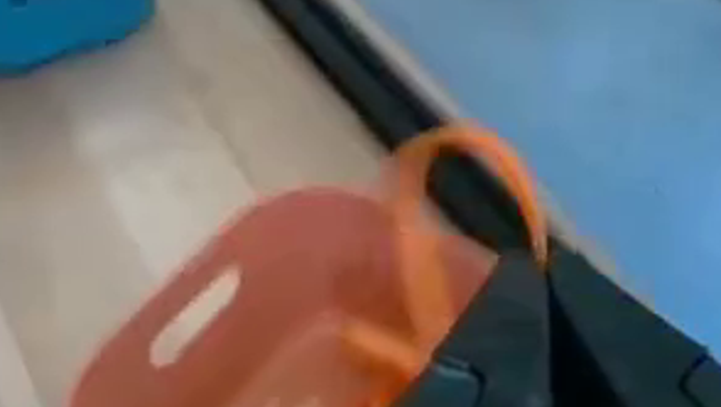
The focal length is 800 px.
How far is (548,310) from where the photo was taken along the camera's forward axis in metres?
0.085

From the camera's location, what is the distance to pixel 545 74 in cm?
149.5

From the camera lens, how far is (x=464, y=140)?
1.009ft

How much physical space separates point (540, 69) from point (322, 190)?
52.64 inches

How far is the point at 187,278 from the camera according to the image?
0.225m

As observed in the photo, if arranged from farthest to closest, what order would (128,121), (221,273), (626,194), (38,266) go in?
(626,194) > (128,121) > (38,266) > (221,273)

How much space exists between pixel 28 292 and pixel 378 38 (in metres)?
0.175

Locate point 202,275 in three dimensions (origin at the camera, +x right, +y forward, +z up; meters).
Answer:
(-0.042, 0.227, -0.020)

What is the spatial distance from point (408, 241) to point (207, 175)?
117mm

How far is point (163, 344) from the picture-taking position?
0.232 metres

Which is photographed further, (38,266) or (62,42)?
(62,42)

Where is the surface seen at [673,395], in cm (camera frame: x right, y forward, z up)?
(2.6, 6.5, -1.6)

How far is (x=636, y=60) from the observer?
150.7 centimetres

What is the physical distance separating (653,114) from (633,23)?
25.7 cm

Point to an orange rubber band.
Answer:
(469, 187)

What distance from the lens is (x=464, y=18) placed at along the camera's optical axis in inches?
63.03

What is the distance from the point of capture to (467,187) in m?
0.300

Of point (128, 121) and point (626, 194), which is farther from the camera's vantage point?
point (626, 194)

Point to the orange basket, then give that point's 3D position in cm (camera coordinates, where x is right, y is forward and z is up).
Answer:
[275,337], at (-2.5, 25.1, -4.0)
